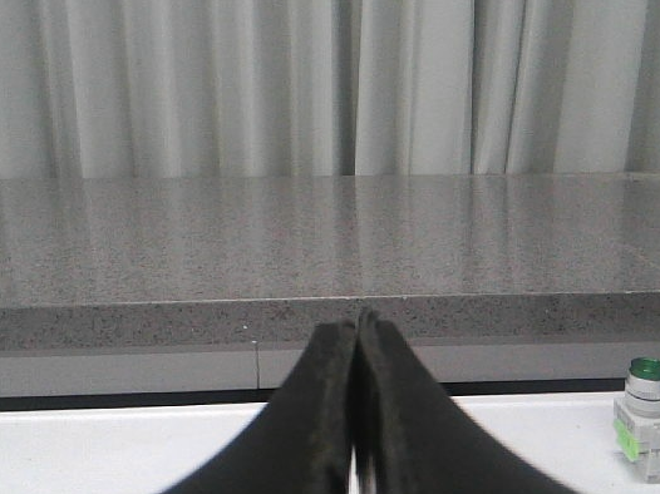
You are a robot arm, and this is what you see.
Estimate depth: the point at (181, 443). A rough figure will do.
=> I'd estimate 19 inches.
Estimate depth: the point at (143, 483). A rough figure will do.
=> I'd estimate 18 inches.
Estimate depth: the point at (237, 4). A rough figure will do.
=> I'd estimate 41 inches.
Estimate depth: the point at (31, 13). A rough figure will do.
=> I'd estimate 43 inches.
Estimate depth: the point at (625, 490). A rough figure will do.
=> I'd estimate 17 inches.
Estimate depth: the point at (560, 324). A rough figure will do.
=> I'd estimate 20 inches.
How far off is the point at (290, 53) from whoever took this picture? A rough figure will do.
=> Maybe 43 inches.
